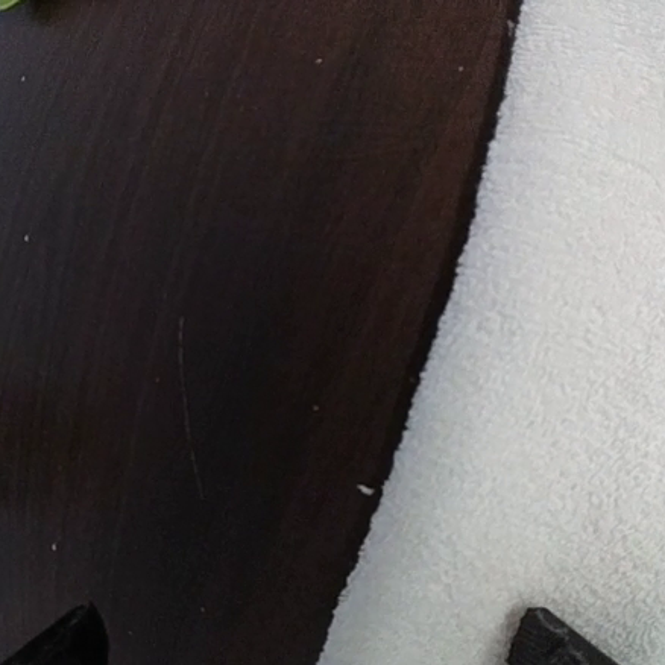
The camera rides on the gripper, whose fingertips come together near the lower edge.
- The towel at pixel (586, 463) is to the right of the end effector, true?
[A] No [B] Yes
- B
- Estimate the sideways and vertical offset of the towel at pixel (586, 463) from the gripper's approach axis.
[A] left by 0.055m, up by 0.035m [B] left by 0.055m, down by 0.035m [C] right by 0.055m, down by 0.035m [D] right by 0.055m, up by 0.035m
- D
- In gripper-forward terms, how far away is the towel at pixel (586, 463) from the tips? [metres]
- 0.012m.
